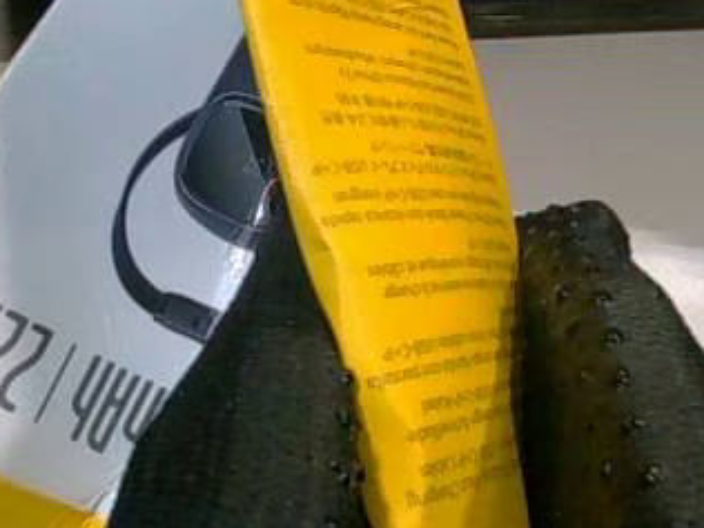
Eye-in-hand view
> If I'm looking through this camera, how far away is the package at (x=346, y=83), in centimetres? Just the number.
8
> Looking at this photo, what's the depth of the point at (x=480, y=468), in centimetres? Just the number.
7
> Could you estimate how far the point at (x=65, y=172) is from the camera, in centimetres? Just the number.
12
> Range to the point at (x=575, y=295), in centimetres? Just the number.
8
